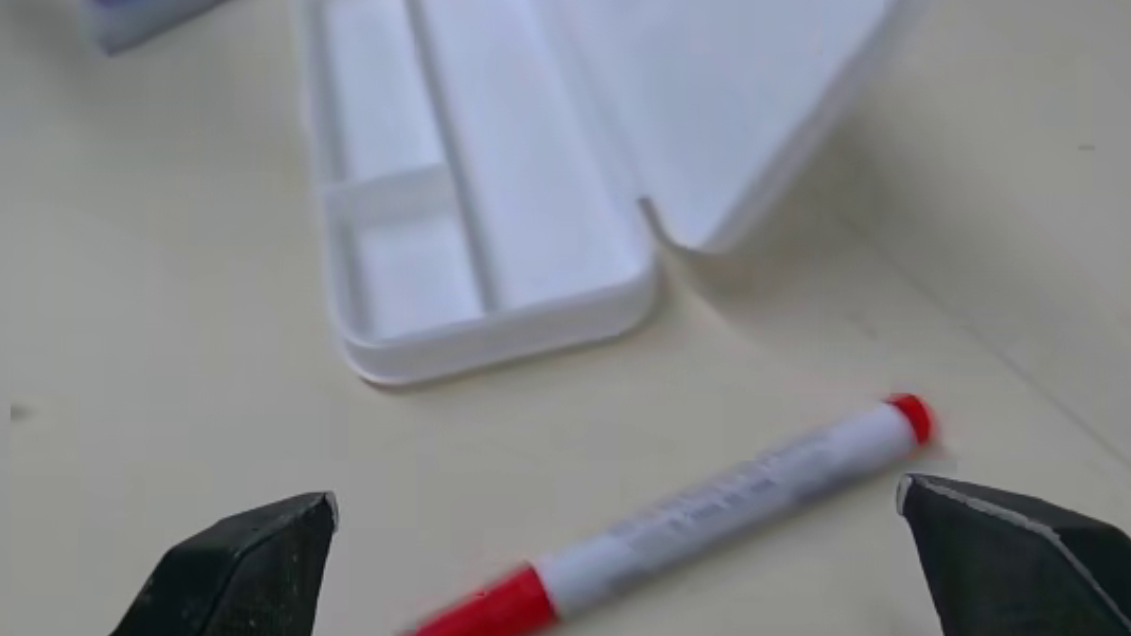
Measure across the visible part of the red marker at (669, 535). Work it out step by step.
Actual size ≈ 1.3 cm
Endpoints: (656, 507), (681, 561)
Size in pixels = √((681 − 656)² + (561 − 507)²) = 60 px
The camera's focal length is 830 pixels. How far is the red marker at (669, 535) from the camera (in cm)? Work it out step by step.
Depth = focal length × actual size ÷ size in pixels = 830 × 1.3 ÷ 60 = 18.0 cm
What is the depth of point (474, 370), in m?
0.223
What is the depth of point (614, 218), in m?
0.247
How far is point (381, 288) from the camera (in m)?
0.238
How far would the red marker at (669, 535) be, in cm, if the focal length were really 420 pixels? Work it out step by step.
Depth = focal length × actual size ÷ size in pixels = 420 × 1.3 ÷ 60 = 9.1 cm
